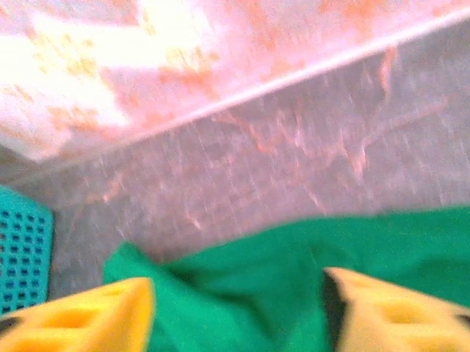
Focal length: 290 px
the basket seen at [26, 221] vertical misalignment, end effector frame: 3.7 inches down
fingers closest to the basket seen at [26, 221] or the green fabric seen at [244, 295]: The green fabric
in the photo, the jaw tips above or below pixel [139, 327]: Above
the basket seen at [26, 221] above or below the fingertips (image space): Above
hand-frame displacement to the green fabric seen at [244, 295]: 0.3 inches right; 3.8 inches down; 3.2 inches forward
